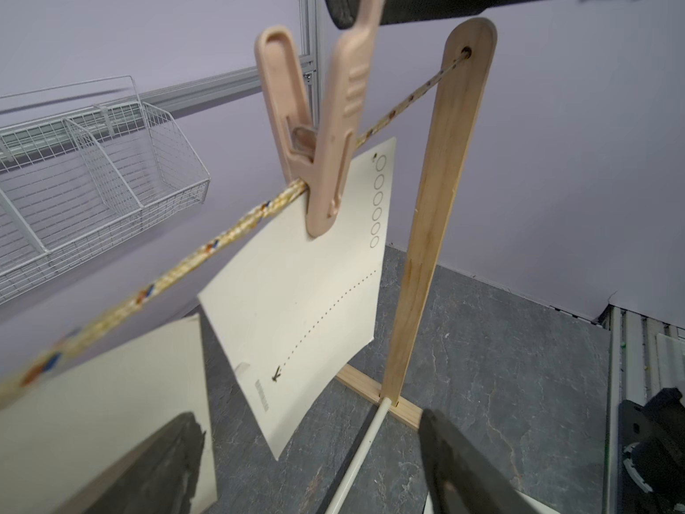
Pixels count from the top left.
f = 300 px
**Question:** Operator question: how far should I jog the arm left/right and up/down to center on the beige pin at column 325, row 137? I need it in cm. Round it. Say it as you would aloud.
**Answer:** One centimetre right / eight centimetres up

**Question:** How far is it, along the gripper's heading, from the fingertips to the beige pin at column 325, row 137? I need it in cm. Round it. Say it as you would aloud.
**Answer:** Three centimetres

